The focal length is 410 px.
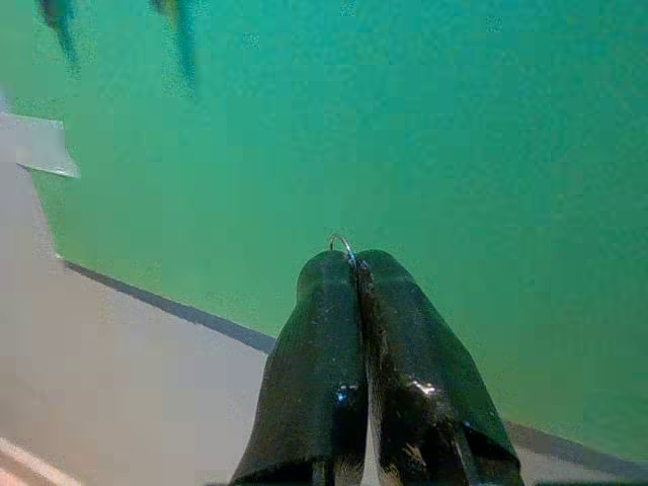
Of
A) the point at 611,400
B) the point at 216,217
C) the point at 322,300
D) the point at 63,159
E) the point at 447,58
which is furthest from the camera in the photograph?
the point at 63,159

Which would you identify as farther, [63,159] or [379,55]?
[63,159]

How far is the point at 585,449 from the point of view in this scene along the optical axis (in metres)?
0.236

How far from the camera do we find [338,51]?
0.660 ft

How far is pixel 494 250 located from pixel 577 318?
0.175ft

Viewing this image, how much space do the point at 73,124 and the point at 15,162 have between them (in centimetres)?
11.2

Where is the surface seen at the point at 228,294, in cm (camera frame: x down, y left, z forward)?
(4.3, 7.3, 31.1)

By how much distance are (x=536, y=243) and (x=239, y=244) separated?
7.16 inches

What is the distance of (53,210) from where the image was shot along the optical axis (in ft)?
1.230

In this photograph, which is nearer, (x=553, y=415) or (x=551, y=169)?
(x=551, y=169)

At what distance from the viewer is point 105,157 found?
0.309 meters

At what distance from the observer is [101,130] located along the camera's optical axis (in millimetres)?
298

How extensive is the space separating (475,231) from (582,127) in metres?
0.065

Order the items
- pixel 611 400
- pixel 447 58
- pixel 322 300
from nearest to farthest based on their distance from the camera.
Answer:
pixel 322 300, pixel 447 58, pixel 611 400

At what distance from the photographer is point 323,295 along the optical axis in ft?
0.246

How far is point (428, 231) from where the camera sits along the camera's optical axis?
0.217m

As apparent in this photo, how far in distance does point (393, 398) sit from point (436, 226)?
16.4 cm

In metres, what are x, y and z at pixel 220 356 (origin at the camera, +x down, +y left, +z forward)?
(0.105, 0.091, 0.360)

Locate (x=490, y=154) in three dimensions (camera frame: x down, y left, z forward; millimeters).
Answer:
(-39, -78, 190)

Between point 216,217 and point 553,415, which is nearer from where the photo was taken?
point 553,415

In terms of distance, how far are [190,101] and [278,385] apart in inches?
9.07

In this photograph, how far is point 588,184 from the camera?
179mm

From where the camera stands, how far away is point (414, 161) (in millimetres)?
206
